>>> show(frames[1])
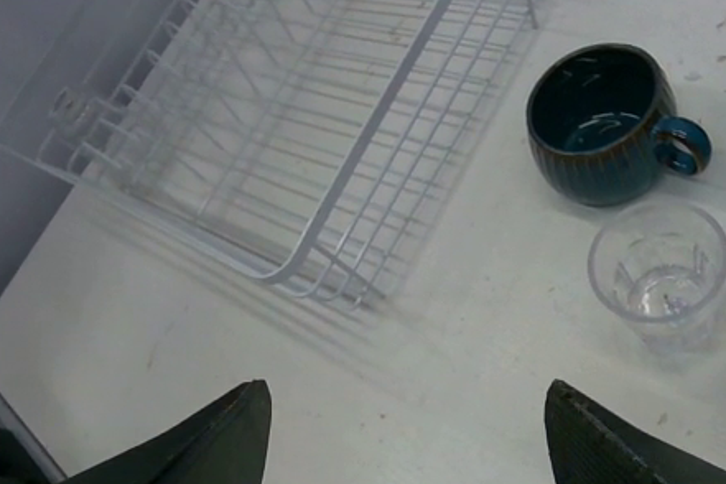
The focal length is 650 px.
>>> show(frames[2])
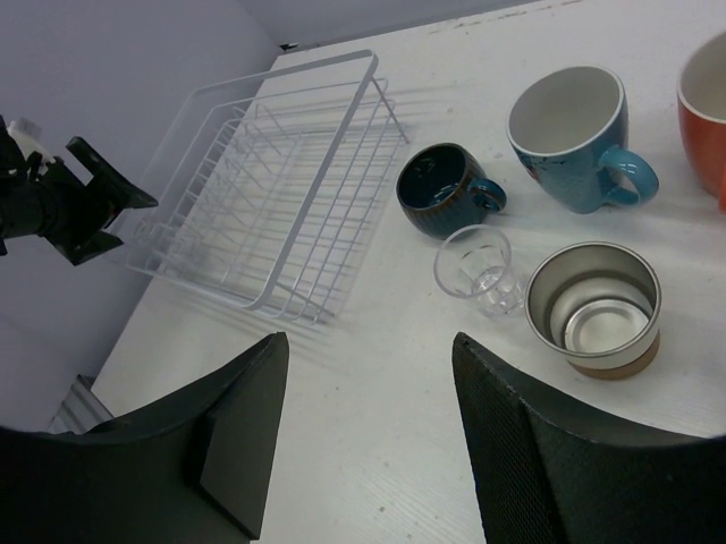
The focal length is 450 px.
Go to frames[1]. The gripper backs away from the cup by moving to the left.
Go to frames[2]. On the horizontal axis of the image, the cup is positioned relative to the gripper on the right.
